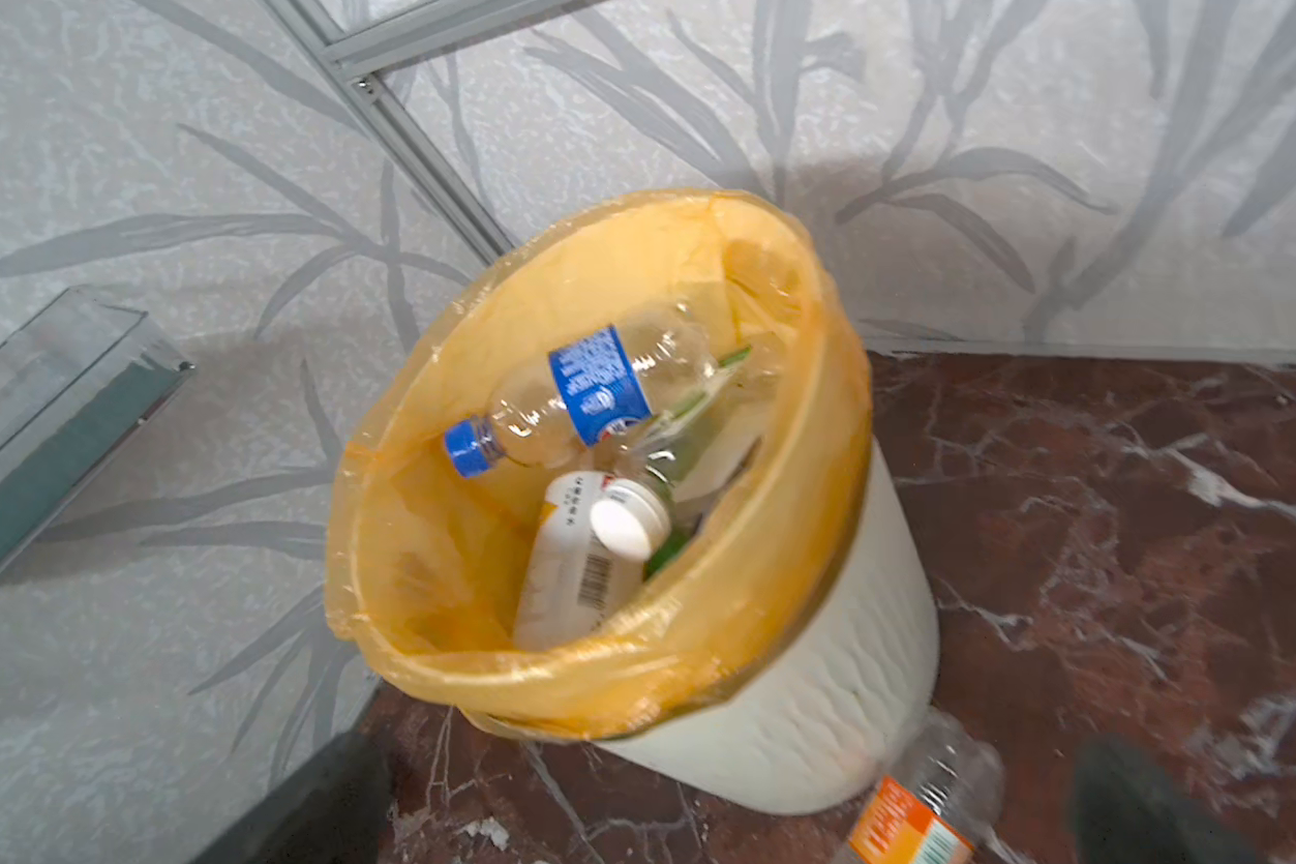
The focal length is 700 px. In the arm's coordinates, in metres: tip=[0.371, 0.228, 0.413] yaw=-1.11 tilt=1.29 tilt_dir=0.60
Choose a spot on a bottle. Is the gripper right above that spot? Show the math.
Bottle: pixel (608, 379)
Spot straight below the gripper: below the image
Offset right in the image ≈ -0.149 m
Offset up in the image ≈ 0.258 m
Image right, in the arm's axes = (cos(yaw), sin(yaw)) = (cos(-1.11), sin(-1.11)) = (0.445, -0.896)
Image up, in the arm's axes = (-sin(yaw), cos(yaw)) = (0.896, 0.445)
Move = offset right × image right + offset up × image up = -0.149 × (0.445, -0.896) + 0.258 × (0.896, 0.445) = (0.165, 0.248) m
New position = tip + move = (0.371, 0.228) + (0.165, 0.248) = (0.536, 0.476) m
Distance to move = √(0.165² + 0.248²) = 0.298 m
Lined up (within 0.02 m)? 0.298 ≥ 0.02, so no
